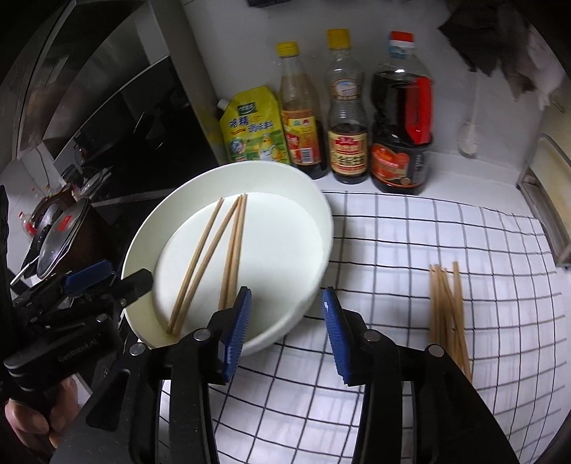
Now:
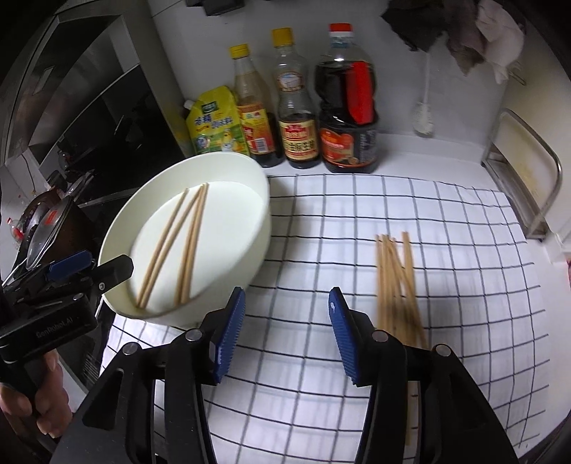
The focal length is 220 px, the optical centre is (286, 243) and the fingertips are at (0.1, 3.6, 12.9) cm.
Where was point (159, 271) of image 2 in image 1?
[195, 291]
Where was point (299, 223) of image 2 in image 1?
[351, 247]
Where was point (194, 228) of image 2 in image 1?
[235, 242]
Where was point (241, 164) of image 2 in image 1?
[286, 176]
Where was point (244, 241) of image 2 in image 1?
[292, 263]
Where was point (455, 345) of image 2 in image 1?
[492, 375]
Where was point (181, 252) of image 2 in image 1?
[222, 270]
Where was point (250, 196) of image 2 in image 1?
[296, 212]
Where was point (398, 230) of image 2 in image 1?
[449, 259]
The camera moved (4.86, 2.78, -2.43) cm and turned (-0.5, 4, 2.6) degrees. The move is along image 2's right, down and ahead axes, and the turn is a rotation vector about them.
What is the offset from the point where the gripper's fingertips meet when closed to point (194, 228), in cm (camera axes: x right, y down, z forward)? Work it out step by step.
Same point in image 1: (235, 242)
Lens distortion: too large to triangulate
Depth: about 31.4 cm
Right of the camera: about -14.1 cm
Down from the camera: about -2.4 cm
From the fingertips = (right, down, depth) - fingertips = (-14.1, -2.4, 31.4) - (0.1, 3.6, 12.9) = (-14.2, -6.0, 18.5) cm
Would the fingertips close on that exact spot? no
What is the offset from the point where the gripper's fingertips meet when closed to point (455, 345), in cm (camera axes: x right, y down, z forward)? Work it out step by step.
Same point in image 1: (492, 375)
Lens distortion: too large to triangulate
Depth: about 17.6 cm
Right of the camera: about 19.4 cm
Down from the camera: about 11.7 cm
From the fingertips = (right, down, depth) - fingertips = (19.4, 11.7, 17.6) - (0.1, 3.6, 12.9) = (19.3, 8.1, 4.7) cm
Would the fingertips close on that exact spot? no
